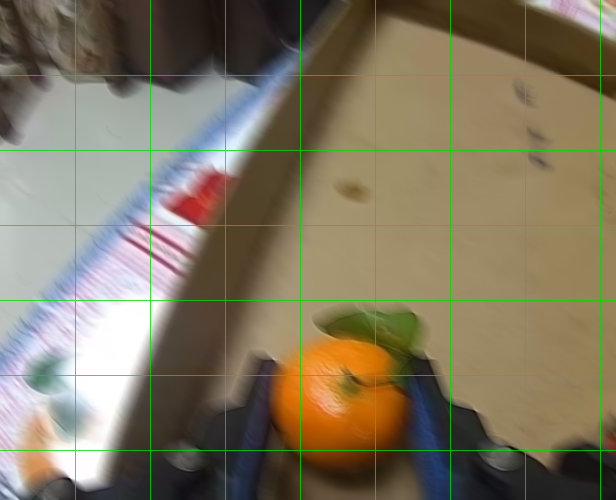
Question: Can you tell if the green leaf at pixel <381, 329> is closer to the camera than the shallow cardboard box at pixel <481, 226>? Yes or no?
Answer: Yes

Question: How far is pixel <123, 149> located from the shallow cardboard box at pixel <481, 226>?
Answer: About 130.8 cm

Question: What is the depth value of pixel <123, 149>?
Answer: About 128.3 cm

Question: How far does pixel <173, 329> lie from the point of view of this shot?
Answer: About 11.7 cm

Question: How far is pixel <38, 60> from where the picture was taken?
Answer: About 142.0 cm

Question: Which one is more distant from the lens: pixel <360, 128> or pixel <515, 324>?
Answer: Pixel <360, 128>

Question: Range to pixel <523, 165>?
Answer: About 19.5 cm

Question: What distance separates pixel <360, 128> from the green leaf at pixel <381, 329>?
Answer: About 11.9 cm

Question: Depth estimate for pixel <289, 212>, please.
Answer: About 17.5 cm

